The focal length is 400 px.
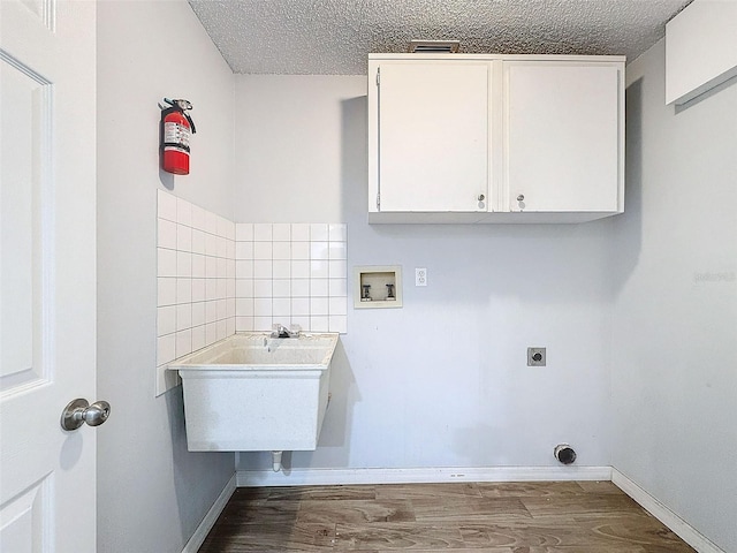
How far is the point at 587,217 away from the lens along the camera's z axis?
6.80 ft

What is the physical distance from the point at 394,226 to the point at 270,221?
0.71 meters

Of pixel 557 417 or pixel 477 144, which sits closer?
pixel 477 144

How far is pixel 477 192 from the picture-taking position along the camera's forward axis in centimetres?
186

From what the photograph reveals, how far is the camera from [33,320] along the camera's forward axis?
719 mm

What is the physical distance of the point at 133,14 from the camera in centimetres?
127

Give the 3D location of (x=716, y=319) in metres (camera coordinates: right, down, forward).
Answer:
(1.42, 0.18, 1.64)

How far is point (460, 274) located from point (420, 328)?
1.26 feet

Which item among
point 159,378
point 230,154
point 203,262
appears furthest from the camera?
point 230,154

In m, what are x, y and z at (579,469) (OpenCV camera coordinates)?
(1.22, 1.11, 2.31)

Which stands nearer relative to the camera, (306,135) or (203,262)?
(203,262)

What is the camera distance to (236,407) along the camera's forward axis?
1.54 m

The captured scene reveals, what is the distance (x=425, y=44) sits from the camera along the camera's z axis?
1.87 meters

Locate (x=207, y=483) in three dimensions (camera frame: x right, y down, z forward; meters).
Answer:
(-0.76, 0.97, 1.89)

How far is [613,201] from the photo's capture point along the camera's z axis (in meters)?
1.89

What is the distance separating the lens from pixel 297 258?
229cm

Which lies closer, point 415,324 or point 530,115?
point 530,115

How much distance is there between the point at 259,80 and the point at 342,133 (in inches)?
21.8

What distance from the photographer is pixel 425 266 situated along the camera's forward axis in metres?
2.30

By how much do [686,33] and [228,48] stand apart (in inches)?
81.0

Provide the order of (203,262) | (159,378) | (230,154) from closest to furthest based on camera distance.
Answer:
(159,378) → (203,262) → (230,154)

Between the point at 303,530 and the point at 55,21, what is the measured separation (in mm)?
2033

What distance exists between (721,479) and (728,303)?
71cm
